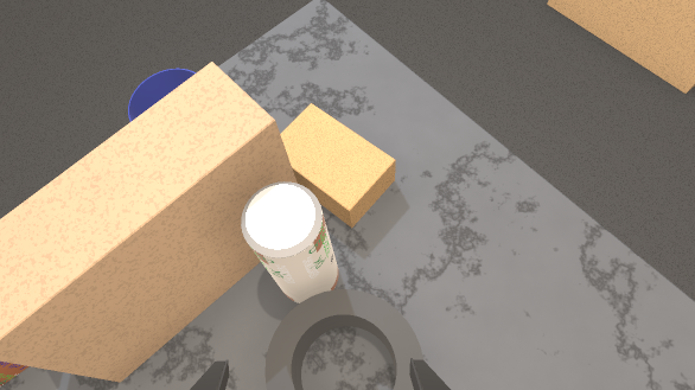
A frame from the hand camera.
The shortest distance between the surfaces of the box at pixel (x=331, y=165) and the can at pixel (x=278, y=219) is 32 millimeters.
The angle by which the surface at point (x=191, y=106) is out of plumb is 90 degrees.
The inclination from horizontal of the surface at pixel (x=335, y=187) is 0 degrees.
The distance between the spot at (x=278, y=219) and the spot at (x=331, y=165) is 133 millimeters.
